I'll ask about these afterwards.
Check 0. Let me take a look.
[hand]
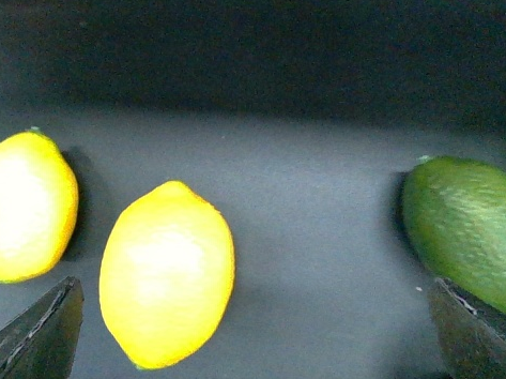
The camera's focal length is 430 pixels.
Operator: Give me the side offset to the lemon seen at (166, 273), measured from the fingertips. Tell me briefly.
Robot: It's 0.031 m left.
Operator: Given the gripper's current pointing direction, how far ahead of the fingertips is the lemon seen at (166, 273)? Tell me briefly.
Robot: That'd be 0.075 m.
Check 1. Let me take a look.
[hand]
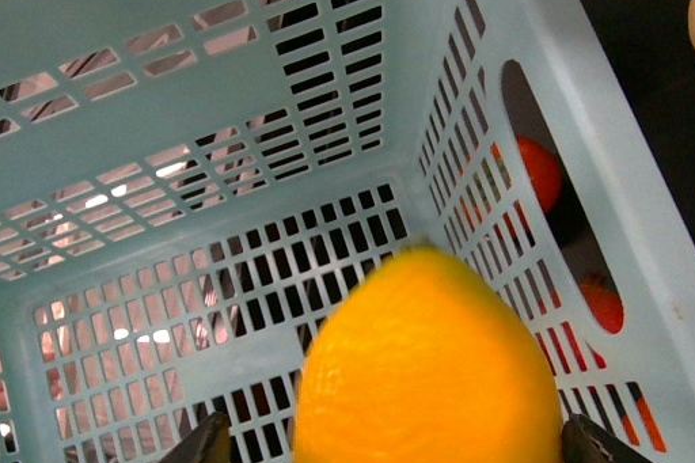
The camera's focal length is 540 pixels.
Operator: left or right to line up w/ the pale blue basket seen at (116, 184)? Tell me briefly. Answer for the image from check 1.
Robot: Confirmed: left.
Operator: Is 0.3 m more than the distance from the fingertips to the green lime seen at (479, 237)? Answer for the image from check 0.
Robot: Yep
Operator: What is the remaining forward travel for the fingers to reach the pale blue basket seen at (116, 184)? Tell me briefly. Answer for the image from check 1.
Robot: That'd be 0.233 m.
